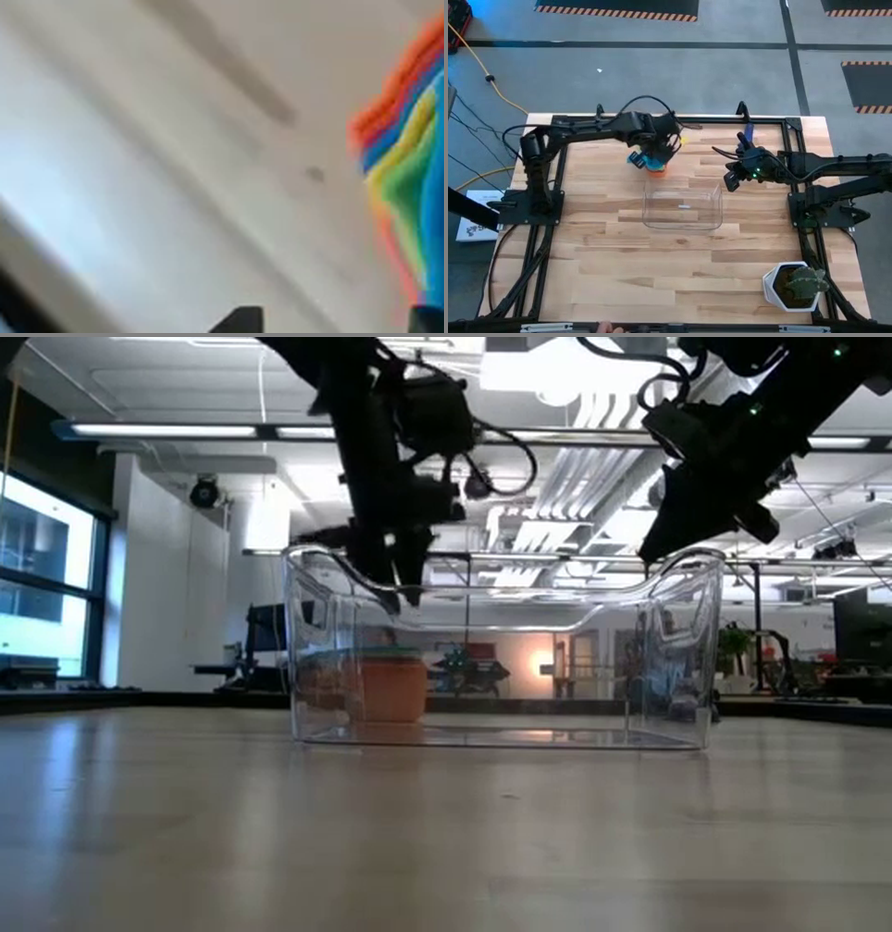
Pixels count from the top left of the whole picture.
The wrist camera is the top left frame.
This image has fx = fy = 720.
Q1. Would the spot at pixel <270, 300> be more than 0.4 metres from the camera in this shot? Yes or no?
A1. no

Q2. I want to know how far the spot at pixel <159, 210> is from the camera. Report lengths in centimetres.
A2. Around 25.0 centimetres.

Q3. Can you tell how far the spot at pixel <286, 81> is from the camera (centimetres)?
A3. The camera is 21.4 centimetres from the spot at pixel <286, 81>.

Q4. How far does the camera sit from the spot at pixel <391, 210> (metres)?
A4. I'd estimate 0.141 metres.

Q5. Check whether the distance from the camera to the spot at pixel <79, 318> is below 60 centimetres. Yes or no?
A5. yes

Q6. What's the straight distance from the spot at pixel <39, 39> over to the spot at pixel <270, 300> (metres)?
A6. Roughly 0.116 metres.

